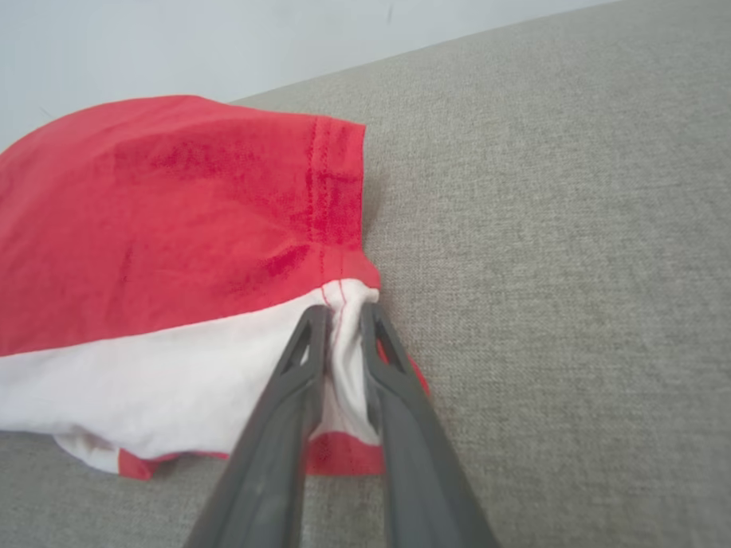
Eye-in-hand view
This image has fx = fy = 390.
What's the length of the vector from the spot at pixel (493, 347) to the garment seen at (109, 251)? Use a full sentence.
The Euclidean distance from the spot at pixel (493, 347) to the garment seen at (109, 251) measures 13.0 cm.

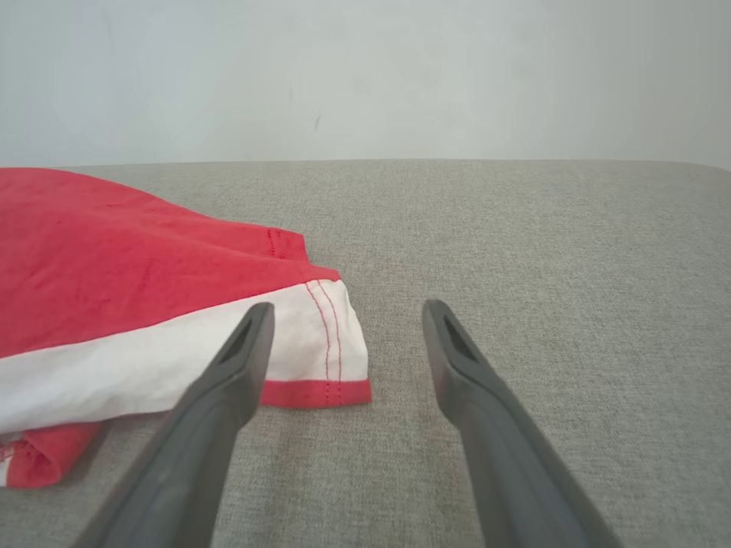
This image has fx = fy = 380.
What's the length of the vector from the spot at pixel (438, 310) to the garment seen at (27, 259)? Use a full sentence.
The Euclidean distance from the spot at pixel (438, 310) to the garment seen at (27, 259) measures 17.1 cm.

